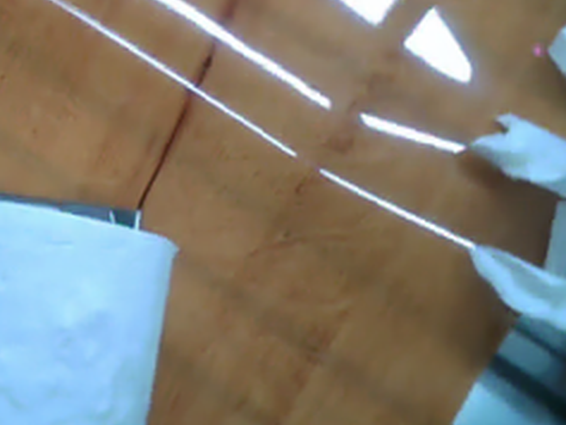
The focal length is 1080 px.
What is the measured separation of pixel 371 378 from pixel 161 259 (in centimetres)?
14.4

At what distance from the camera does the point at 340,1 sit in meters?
0.517

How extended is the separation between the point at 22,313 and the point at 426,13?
26.0 cm

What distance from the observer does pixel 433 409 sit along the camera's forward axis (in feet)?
1.652

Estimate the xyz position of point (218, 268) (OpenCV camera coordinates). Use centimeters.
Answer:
(-2.9, 2.6, 49.2)

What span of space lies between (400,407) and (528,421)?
0.191ft

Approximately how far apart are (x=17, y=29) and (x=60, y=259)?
0.548 ft

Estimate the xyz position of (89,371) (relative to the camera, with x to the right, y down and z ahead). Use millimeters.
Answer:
(-66, 55, 365)

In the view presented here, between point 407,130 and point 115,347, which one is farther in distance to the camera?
point 407,130

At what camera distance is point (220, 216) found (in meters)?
0.495

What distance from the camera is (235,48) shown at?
0.505 m

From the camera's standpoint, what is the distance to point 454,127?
1.705ft

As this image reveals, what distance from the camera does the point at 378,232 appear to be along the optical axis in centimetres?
50.7

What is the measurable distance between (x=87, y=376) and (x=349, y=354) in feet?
0.541

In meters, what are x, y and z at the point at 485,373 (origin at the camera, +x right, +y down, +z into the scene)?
(0.089, 0.072, 0.511)

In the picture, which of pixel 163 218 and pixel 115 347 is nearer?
pixel 115 347

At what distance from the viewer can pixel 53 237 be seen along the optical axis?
362 mm

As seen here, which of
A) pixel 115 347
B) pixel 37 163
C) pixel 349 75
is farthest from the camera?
pixel 349 75

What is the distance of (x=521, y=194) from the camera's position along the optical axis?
0.522 metres

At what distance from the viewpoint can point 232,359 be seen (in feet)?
1.605

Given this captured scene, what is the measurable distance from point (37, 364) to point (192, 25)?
0.205m

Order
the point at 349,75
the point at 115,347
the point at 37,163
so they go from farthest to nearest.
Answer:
the point at 349,75 → the point at 37,163 → the point at 115,347

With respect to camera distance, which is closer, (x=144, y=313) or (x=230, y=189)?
(x=144, y=313)
